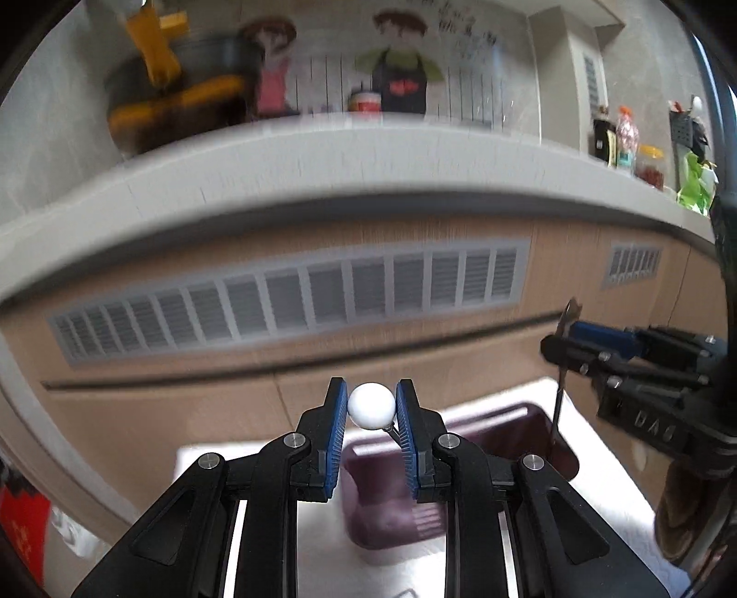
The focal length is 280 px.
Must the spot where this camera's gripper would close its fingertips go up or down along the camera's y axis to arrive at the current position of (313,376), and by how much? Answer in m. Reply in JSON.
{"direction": "down", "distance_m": 0.036}

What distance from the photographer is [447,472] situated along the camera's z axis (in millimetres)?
67

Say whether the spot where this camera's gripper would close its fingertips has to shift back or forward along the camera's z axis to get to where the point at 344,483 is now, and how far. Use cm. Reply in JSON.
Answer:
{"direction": "forward", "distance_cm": 4.7}

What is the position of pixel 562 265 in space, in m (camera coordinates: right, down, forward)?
(0.246, -0.059, 0.297)

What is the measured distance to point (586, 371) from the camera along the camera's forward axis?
113 millimetres

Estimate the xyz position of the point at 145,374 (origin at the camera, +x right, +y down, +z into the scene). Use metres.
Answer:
(-0.254, 0.072, 0.241)

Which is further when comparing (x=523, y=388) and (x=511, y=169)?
(x=523, y=388)

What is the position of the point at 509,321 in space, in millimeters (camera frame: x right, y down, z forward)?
(172, 13, 318)

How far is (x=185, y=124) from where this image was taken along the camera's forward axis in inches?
10.92

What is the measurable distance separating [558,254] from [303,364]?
0.329 metres

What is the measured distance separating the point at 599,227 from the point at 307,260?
385 millimetres

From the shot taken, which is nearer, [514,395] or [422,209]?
[422,209]

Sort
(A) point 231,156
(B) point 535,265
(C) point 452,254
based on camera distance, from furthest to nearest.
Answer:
1. (B) point 535,265
2. (C) point 452,254
3. (A) point 231,156

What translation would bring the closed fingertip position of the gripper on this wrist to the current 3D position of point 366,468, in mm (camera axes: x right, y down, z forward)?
(-2, 86, 63)

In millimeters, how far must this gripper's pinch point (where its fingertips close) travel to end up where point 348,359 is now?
173

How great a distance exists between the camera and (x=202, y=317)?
23.1 cm

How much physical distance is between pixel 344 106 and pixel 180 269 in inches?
25.99

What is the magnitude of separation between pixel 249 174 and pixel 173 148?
0.993 feet

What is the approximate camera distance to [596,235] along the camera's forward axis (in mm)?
290

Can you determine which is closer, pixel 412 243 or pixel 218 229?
pixel 218 229

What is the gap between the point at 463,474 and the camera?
61 millimetres

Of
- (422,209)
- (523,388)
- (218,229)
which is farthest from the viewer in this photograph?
(523,388)

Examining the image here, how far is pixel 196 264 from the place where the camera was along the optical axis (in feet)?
0.683

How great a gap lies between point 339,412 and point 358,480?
0.463 feet

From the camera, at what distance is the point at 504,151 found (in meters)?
0.194

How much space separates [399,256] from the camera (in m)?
0.248

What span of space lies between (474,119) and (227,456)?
39.60 inches
